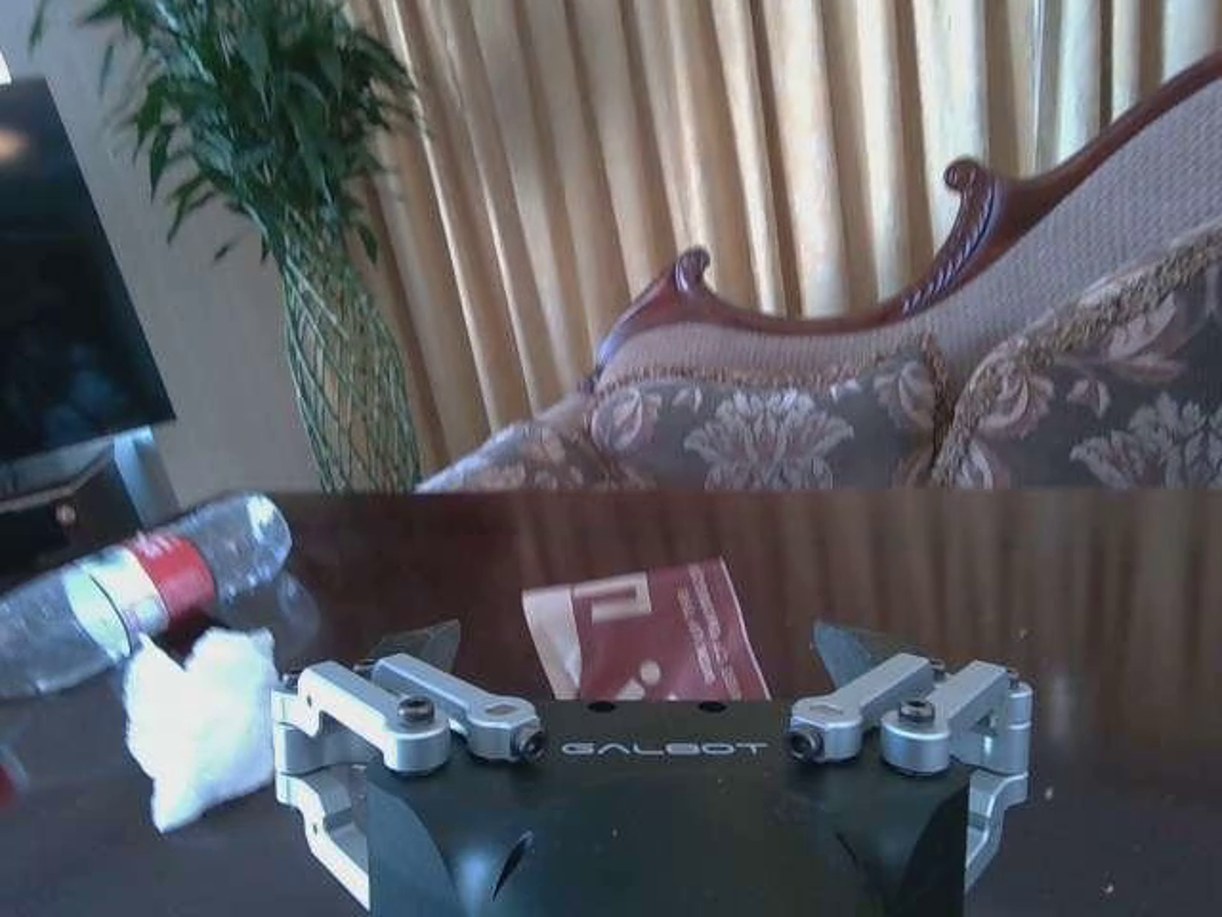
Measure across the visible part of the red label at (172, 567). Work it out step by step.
True size ≈ 5.2 cm
Endpoints: (154, 533), (194, 607)
Size in the image = √((194 − 154)² + (607 − 533)²) = 84 px
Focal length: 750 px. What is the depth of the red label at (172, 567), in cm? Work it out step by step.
Depth = focal length × true size ÷ size in the image = 750 × 5.2 ÷ 84 = 46.4 cm
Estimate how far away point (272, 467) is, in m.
2.82
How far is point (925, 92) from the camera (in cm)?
181.7
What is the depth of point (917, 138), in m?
1.87
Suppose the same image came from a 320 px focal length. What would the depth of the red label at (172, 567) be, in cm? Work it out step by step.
Depth = focal length × true size ÷ size in the image = 320 × 5.2 ÷ 84 = 19.8 cm
